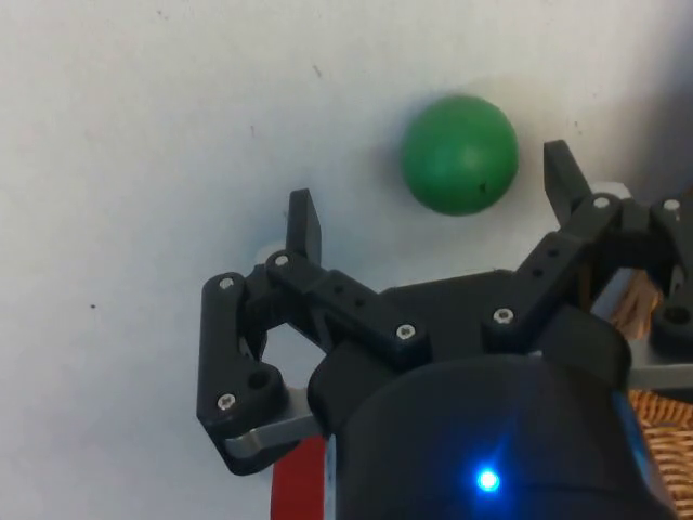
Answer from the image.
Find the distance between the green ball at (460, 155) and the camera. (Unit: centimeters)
22.7 centimeters
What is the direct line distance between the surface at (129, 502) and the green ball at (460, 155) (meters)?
0.350 meters
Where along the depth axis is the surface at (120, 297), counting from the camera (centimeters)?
32.4 centimeters
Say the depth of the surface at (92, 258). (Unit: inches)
12.1 inches
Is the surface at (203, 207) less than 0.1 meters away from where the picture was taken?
no
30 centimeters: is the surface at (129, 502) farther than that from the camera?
yes
